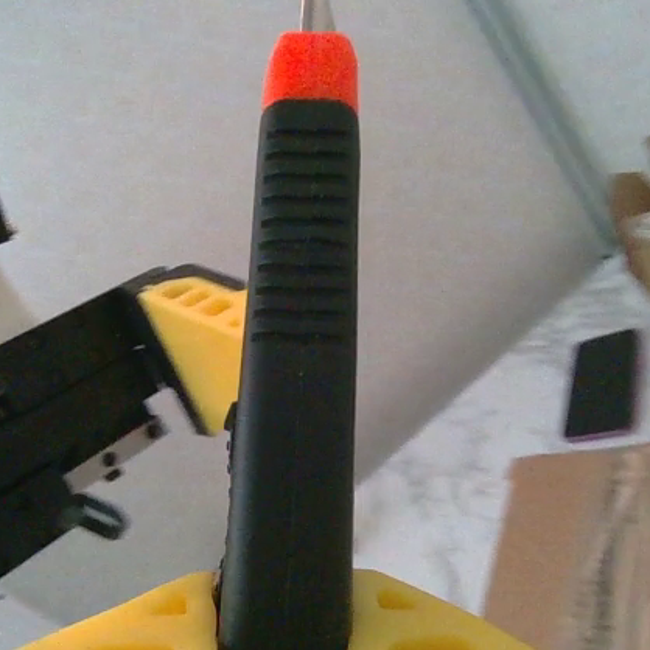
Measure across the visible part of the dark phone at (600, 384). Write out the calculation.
True span ≈ 6.5 cm
Opposite edges: (573, 382), (637, 387)
Apparent span = √((637 - 573)² + (387 - 382)²) = 64 px
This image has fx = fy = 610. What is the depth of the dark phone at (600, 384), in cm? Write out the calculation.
Depth = focal length · true span / apparent span = 610 · 6.5 / 64 = 62.0 cm
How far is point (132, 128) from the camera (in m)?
0.618
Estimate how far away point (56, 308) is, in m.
0.644
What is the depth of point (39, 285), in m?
0.631
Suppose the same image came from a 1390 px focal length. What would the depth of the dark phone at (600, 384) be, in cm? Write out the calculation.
Depth = focal length · true span / apparent span = 1390 · 6.5 / 64 = 141.2 cm
